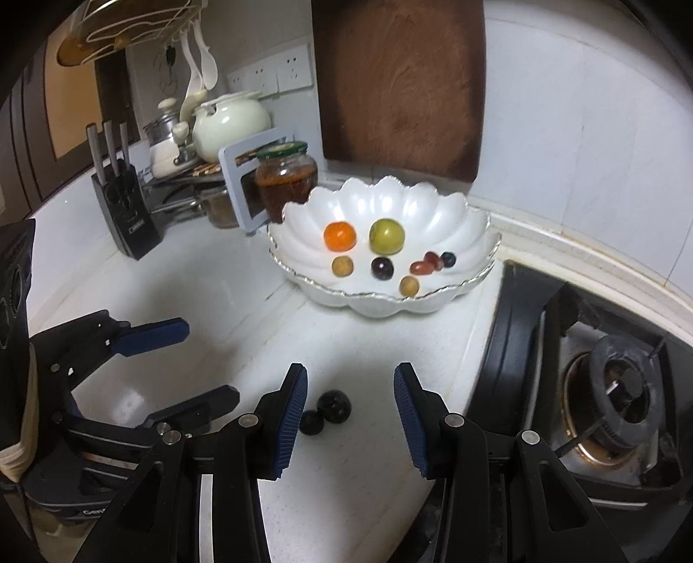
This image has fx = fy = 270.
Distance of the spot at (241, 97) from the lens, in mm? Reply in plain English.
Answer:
The z-distance from the camera to the spot at (241, 97) is 346 millimeters.
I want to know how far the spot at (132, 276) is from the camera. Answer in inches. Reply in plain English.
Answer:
From the viewpoint of this photo, the spot at (132, 276) is 16.2 inches away.
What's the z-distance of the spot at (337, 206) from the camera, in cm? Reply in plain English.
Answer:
The camera sees the spot at (337, 206) at a depth of 40.7 centimeters.
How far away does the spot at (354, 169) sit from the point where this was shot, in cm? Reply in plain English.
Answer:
Relative to the camera, the spot at (354, 169) sits at a depth of 45.9 centimeters.
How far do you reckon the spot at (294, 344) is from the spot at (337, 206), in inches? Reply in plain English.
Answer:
In the real scene, the spot at (294, 344) and the spot at (337, 206) are separated by 9.4 inches, point to point.
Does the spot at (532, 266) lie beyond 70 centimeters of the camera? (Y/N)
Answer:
N
